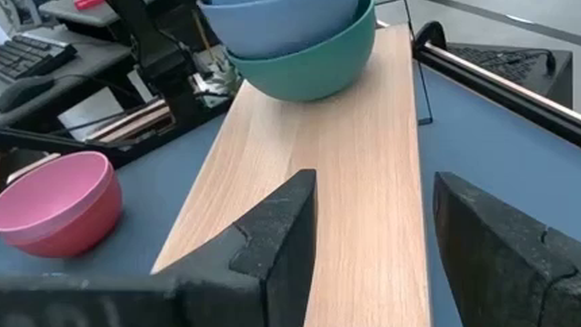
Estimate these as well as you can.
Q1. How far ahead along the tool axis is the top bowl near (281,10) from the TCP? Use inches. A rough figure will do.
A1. 11 inches

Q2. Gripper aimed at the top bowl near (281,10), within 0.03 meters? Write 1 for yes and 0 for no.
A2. 0

